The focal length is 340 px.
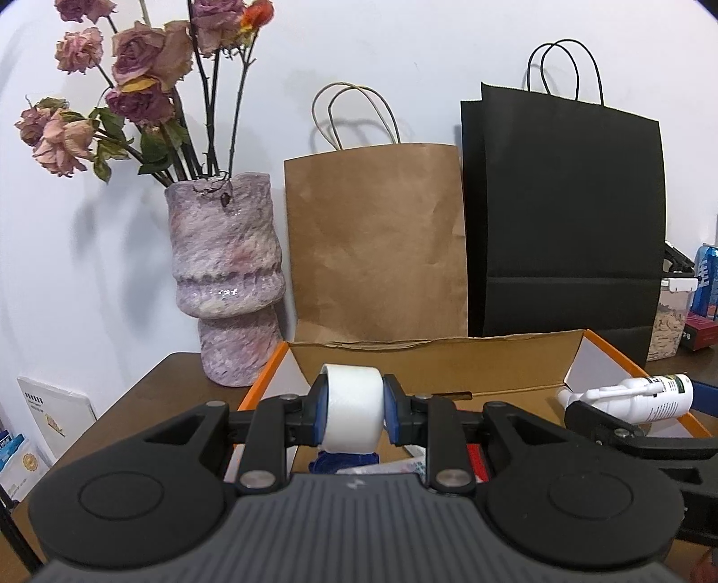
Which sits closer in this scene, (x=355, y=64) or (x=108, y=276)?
(x=355, y=64)

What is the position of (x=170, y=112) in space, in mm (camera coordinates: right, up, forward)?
(-171, 172, 237)

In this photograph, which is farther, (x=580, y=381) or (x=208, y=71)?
(x=208, y=71)

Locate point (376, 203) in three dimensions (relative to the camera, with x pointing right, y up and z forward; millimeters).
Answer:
(22, 105, 356)

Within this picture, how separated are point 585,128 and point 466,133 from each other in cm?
14.4

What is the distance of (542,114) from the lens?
27.2 cm

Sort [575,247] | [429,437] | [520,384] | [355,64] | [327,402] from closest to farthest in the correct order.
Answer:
[429,437], [327,402], [575,247], [520,384], [355,64]

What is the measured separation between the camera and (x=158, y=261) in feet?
1.528

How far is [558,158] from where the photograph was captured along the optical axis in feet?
0.922

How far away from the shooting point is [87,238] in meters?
0.464

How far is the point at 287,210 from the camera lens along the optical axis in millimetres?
394

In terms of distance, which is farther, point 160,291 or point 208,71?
point 160,291

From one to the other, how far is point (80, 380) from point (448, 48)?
960 millimetres

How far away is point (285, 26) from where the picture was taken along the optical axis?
0.344 meters

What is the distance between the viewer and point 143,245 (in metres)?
0.460

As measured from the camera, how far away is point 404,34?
0.339 metres

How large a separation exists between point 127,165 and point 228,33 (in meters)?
0.346

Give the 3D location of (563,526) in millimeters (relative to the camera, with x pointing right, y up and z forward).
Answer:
(35, -39, 39)

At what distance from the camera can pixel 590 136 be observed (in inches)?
10.53

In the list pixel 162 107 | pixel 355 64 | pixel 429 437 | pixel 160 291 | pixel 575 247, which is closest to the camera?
pixel 429 437

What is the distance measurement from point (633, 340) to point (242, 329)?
0.484 metres

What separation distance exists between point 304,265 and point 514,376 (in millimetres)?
275

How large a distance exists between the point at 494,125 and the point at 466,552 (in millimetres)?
343
